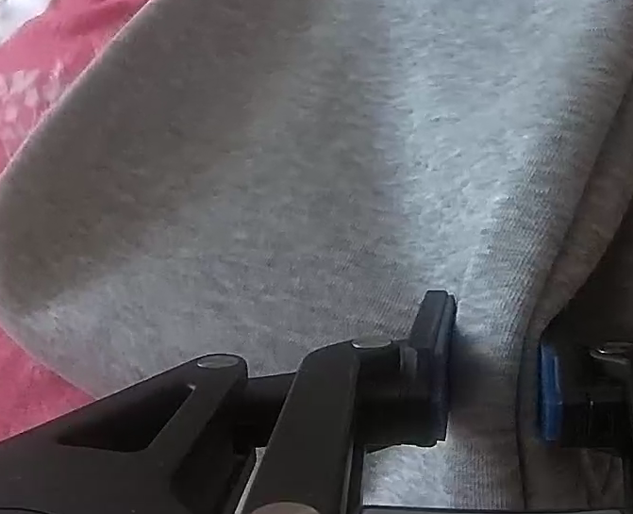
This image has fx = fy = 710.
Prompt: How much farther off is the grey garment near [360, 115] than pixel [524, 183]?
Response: 0.058 m

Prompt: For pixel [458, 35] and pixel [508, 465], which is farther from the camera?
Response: pixel [458, 35]

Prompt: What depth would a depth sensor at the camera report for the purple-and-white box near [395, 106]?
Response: can't see any purple-and-white box

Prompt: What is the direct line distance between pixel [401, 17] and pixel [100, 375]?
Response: 0.146 m

